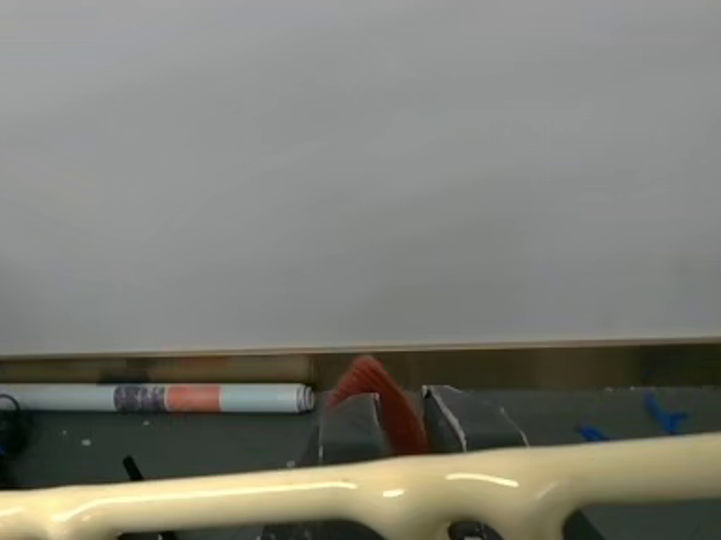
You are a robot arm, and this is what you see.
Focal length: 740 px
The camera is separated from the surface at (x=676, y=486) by 2.4 in.
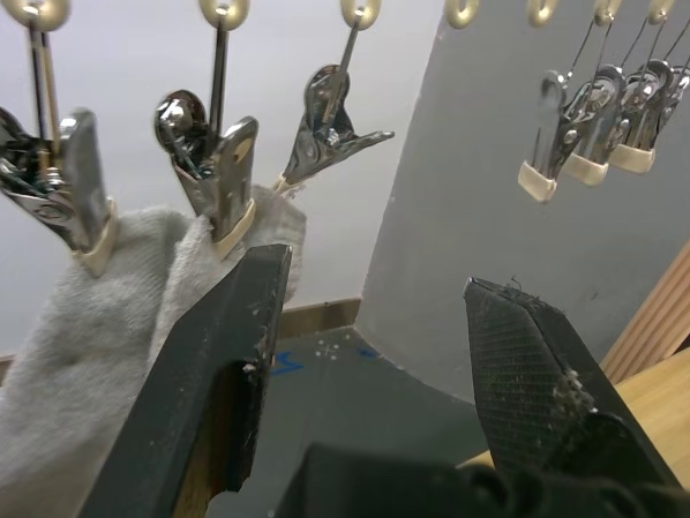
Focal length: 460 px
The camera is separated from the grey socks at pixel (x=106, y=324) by 5.1 in.
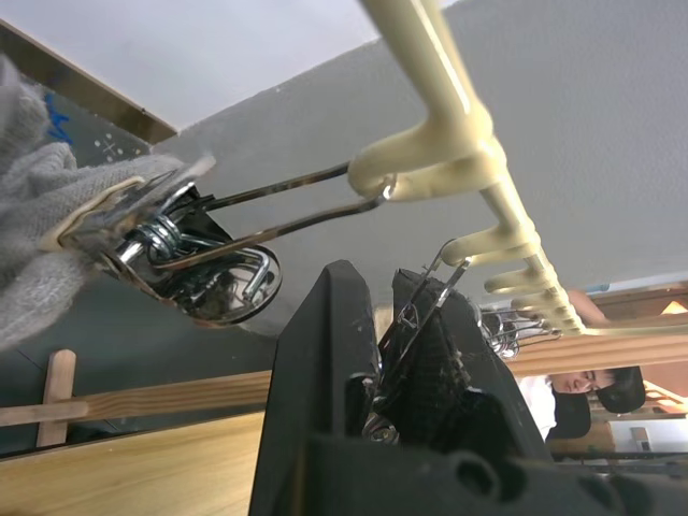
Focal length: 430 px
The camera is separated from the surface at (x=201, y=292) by 4.2 in.
